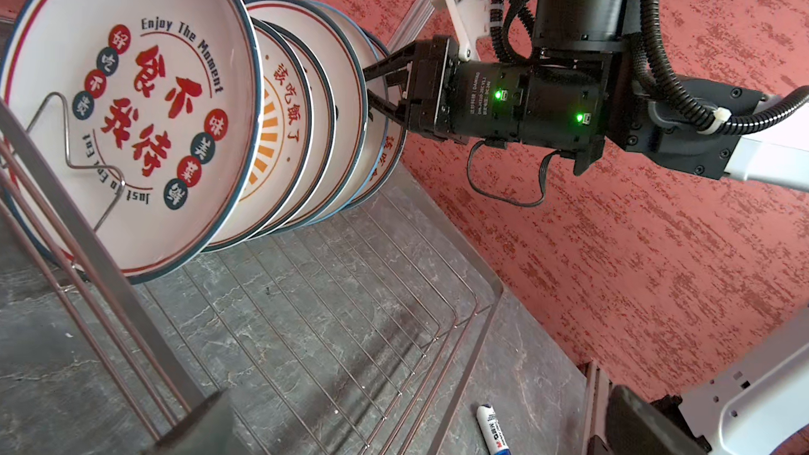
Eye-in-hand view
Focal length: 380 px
Measured along the approach axis, the fingertips are short of the dish rack located at (336,318) by 227 mm.
Measured along the approach axis, the fingertips are short of the red-character plate located at (132,35) by 206 mm.
For the TCP to aim directly at the red-character plate located at (132,35), the required in-plane correction is 186 mm left and 65 mm up.
To grasp the dish rack located at (336,318), the jaws have to slide left.
